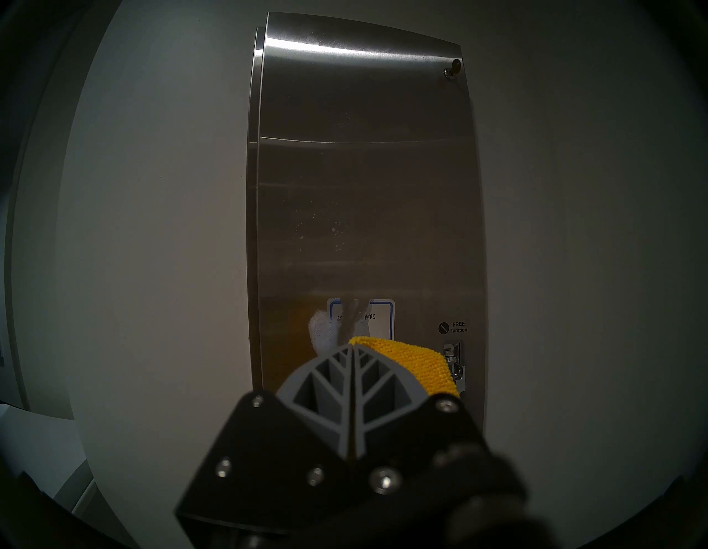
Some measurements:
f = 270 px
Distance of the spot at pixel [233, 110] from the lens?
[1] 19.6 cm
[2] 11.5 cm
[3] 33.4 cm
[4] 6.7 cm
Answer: 3
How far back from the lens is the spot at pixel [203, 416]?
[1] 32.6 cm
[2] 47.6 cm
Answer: 1
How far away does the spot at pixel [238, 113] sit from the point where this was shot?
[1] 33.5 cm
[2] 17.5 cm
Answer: 1
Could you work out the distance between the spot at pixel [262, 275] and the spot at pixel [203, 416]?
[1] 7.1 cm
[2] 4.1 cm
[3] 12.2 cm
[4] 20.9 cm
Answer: 4
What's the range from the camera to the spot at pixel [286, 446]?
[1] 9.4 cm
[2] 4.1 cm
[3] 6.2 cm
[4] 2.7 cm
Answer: 3
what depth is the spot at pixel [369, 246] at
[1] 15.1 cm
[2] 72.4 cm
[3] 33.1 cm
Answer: 3
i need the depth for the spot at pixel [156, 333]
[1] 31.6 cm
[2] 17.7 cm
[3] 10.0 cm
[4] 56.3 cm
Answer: 1
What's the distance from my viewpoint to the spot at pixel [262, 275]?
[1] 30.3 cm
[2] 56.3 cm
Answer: 1
